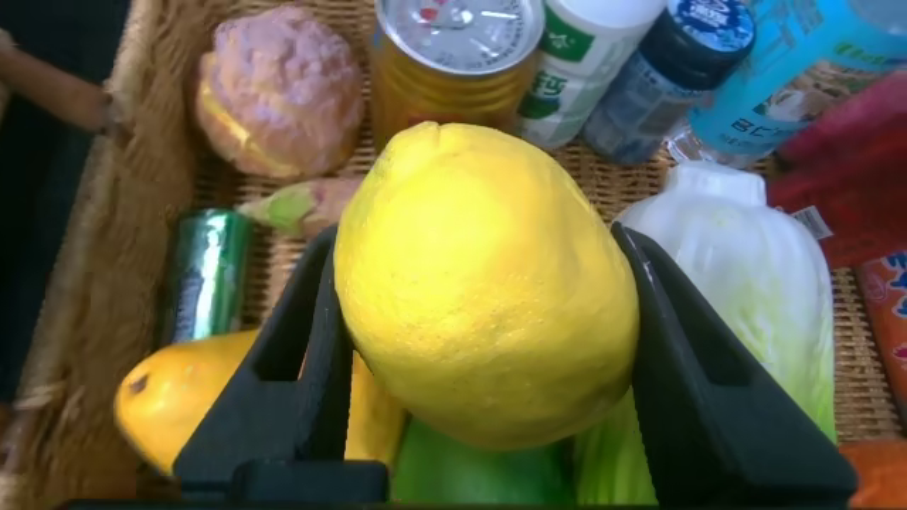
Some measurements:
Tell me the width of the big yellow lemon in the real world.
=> 3.0 in
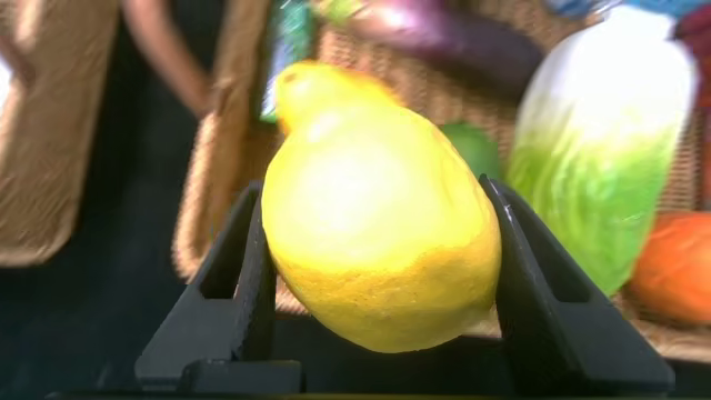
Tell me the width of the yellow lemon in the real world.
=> 2.6 in
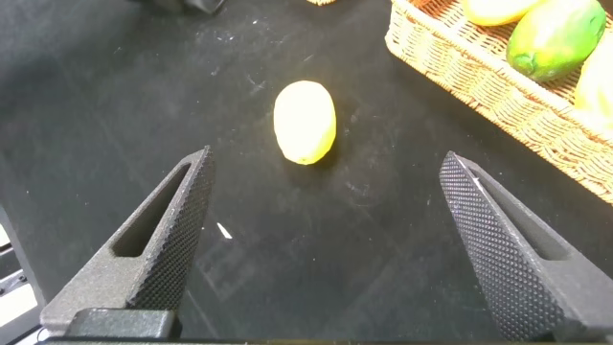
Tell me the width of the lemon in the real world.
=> 2.4 in
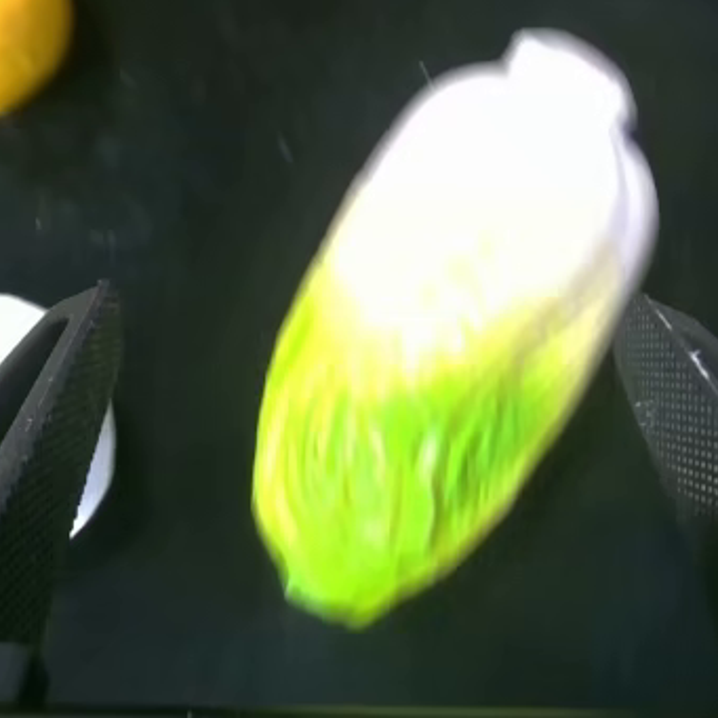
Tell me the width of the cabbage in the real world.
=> 3.4 in
